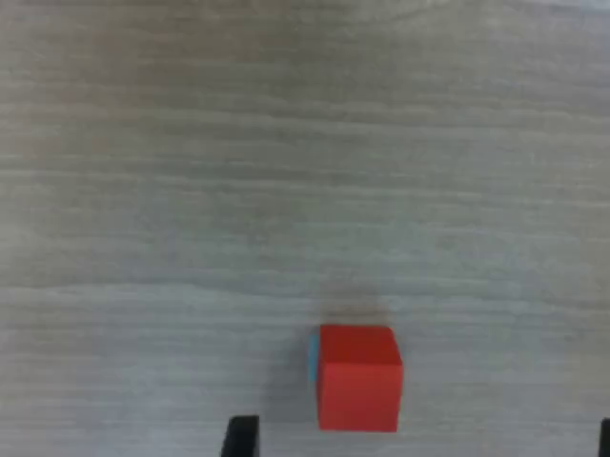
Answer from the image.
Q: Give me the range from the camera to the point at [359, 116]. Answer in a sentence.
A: The distance between the lens and the point at [359, 116] is 18.2 centimetres.
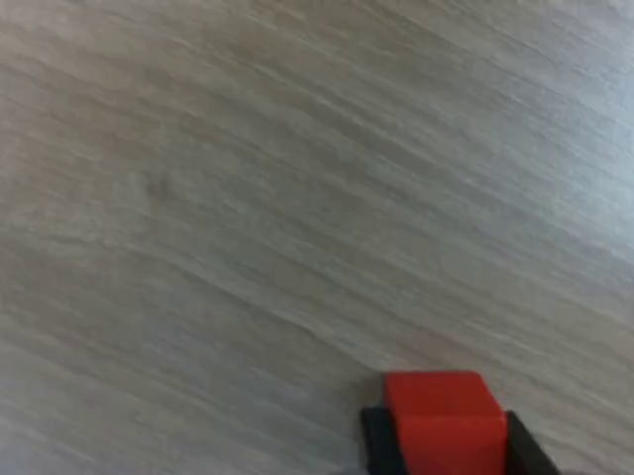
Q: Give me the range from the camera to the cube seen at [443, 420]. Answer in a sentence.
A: The distance between the lens and the cube seen at [443, 420] is 13.9 centimetres.
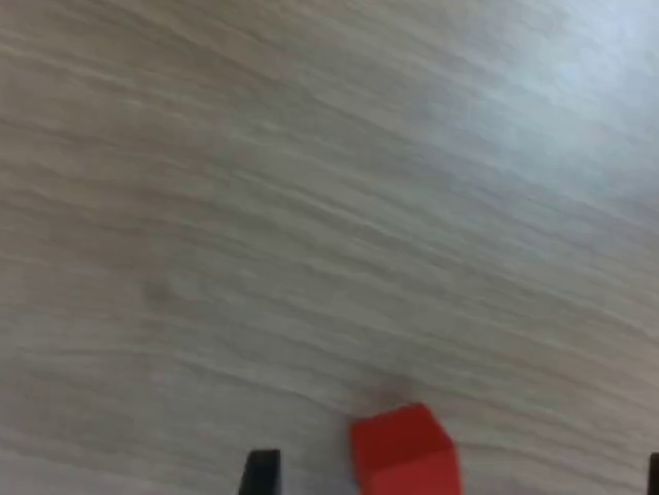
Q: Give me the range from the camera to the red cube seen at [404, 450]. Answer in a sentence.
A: The distance between the lens and the red cube seen at [404, 450] is 17.8 centimetres.
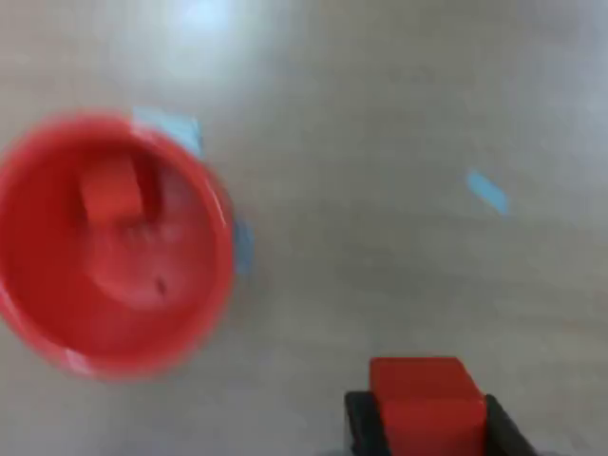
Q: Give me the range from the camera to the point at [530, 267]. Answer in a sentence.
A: The distance between the lens and the point at [530, 267] is 29.5 centimetres.
